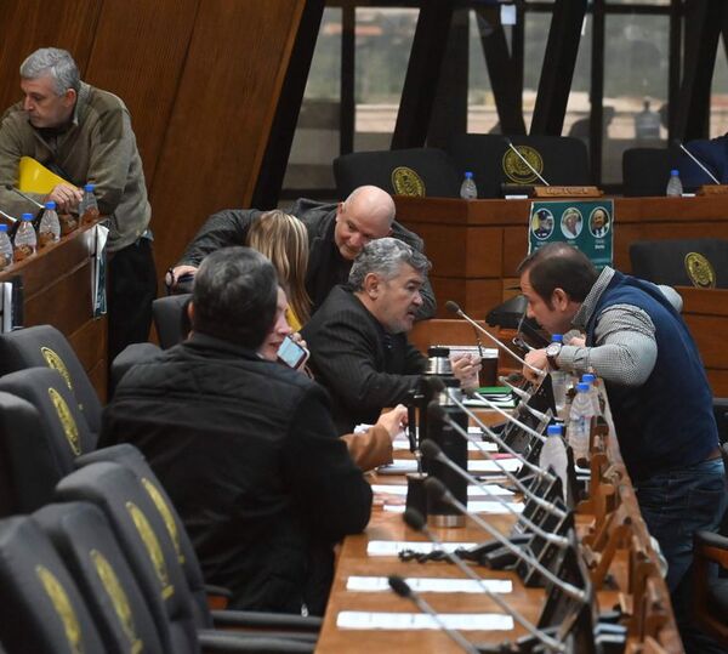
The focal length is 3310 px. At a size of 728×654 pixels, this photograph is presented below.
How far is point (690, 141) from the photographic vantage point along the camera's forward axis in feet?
73.3

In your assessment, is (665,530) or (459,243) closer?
(665,530)

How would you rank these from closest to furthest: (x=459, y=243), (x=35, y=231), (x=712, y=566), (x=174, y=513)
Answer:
(x=174, y=513)
(x=712, y=566)
(x=35, y=231)
(x=459, y=243)

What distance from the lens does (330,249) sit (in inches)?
473

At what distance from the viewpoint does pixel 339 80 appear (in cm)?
2191

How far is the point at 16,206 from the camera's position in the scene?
12.4 metres

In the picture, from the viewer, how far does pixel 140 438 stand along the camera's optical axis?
21.9ft

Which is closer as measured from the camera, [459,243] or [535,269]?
[535,269]

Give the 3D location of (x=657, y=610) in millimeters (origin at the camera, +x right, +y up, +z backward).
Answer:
(435, -421, -4918)

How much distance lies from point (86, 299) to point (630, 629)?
719 cm

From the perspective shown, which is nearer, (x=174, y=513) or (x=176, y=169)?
(x=174, y=513)

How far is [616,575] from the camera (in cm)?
598

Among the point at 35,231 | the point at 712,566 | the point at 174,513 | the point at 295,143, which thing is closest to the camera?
the point at 174,513

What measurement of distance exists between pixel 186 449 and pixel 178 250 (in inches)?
457

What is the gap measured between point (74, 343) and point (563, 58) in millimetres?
11452

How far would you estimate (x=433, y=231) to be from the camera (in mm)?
17453

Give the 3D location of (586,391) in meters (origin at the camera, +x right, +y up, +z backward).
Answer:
(0.56, -0.16, -8.27)

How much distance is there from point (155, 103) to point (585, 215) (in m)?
2.36

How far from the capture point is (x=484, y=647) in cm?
520

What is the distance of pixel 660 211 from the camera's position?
59.1ft

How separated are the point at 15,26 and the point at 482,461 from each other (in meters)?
8.56

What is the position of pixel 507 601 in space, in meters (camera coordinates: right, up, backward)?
(0.26, -0.49, -5.91)

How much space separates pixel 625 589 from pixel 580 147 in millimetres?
14048
